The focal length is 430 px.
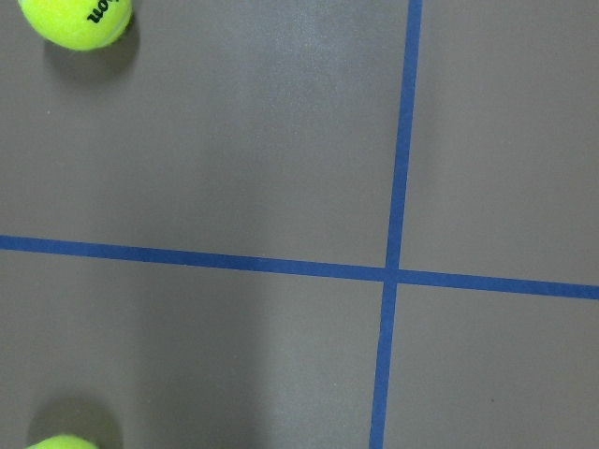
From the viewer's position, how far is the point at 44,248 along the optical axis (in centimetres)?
31.1

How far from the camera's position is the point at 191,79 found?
0.312 metres

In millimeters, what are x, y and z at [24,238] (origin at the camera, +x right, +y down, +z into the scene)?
(-199, 11, 311)

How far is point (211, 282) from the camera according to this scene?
0.313 metres

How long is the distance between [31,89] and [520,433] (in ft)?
1.431

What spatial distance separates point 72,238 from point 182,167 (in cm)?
9.5

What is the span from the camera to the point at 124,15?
0.282 m

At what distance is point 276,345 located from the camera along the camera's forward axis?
31.4 cm

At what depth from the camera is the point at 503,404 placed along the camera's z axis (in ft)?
1.034

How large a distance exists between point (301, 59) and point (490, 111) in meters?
0.143

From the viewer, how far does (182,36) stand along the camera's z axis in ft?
1.023

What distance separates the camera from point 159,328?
312 mm

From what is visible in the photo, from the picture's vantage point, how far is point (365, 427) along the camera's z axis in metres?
0.315

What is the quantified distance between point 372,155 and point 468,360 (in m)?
0.165

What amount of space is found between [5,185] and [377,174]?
0.270 metres

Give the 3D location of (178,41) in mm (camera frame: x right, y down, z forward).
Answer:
(-88, -131, 312)

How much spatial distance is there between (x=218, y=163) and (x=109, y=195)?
82 millimetres

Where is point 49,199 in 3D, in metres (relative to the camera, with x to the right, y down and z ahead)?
(-0.181, -0.017, 0.311)
